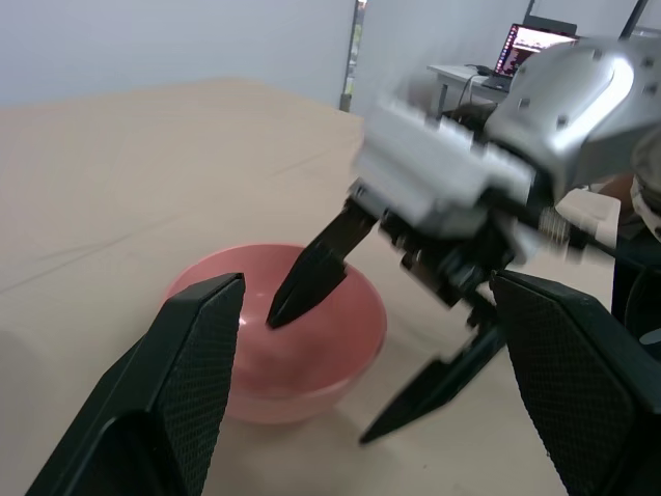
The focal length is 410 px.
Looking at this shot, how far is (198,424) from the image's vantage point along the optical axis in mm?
70

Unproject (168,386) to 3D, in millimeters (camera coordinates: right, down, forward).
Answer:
(-24, 21, 60)

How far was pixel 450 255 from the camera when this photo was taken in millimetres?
173

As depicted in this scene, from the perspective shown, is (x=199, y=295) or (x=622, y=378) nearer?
(x=622, y=378)

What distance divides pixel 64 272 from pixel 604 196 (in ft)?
2.454

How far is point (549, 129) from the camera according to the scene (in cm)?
17.6

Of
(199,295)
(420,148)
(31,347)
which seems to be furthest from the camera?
(31,347)

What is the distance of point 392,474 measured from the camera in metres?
0.222

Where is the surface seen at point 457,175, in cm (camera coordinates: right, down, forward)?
(4.2, -2.4, 13.7)

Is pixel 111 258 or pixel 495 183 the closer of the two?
pixel 495 183

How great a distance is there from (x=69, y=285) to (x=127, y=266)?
1.81 inches

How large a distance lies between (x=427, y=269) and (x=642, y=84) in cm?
12.7

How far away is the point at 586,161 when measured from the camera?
0.603ft

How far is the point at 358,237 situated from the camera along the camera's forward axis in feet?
0.651

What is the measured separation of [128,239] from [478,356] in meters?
0.336

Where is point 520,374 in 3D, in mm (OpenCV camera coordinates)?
(41, 27, 87)

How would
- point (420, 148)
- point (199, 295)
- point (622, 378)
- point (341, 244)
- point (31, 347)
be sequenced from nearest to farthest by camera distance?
point (622, 378)
point (199, 295)
point (420, 148)
point (341, 244)
point (31, 347)

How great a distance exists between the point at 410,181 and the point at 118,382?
11.2 centimetres

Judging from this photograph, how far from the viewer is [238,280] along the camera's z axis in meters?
0.099

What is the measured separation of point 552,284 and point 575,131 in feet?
0.407

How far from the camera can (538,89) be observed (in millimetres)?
189

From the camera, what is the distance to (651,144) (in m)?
0.182

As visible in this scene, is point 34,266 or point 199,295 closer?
point 199,295
